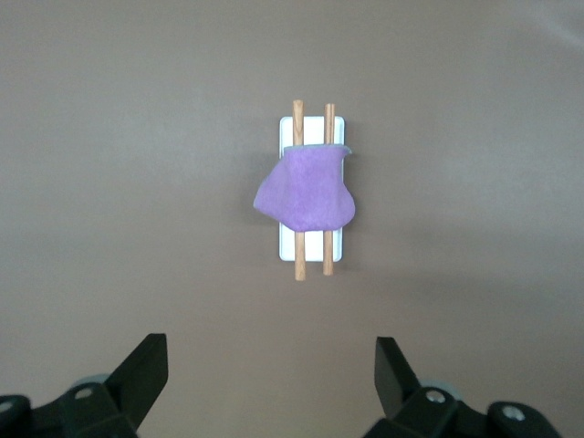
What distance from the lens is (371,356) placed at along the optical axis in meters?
0.614

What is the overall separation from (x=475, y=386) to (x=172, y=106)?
2.313 ft

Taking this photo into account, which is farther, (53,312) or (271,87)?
(53,312)

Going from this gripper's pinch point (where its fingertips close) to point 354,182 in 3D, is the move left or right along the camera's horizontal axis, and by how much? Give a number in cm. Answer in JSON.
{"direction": "right", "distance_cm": 10.9}

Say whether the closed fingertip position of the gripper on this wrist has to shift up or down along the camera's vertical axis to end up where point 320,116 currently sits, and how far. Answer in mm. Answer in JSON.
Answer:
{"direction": "up", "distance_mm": 237}

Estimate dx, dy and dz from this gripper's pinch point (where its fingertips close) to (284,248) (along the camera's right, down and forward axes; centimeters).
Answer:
(-0.8, -1.9, 43.3)

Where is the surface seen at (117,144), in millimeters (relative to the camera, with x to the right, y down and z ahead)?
(-304, -134, 602)

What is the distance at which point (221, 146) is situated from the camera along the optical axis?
0.594m

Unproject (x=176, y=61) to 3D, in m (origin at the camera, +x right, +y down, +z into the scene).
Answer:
(-0.196, -0.268, 0.583)

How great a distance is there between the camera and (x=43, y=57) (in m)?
0.594

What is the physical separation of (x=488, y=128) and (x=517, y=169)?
0.082 m

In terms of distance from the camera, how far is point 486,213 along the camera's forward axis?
0.580 m

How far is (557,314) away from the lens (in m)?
0.586

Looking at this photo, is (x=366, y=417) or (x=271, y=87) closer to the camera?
(x=271, y=87)

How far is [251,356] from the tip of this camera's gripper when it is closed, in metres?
0.499

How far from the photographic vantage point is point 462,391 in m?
0.609

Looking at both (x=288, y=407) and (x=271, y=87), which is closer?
(x=271, y=87)

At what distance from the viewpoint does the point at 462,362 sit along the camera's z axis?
604 mm

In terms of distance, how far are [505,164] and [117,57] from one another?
66.7 centimetres

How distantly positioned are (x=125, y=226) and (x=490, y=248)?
2.045 ft

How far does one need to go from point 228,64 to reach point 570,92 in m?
0.549

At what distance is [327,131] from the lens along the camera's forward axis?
0.487 metres

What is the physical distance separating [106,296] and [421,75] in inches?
25.87

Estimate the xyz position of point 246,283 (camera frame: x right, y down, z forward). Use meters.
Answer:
(-0.083, 0.105, 0.614)

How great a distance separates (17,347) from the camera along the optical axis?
25.43 inches
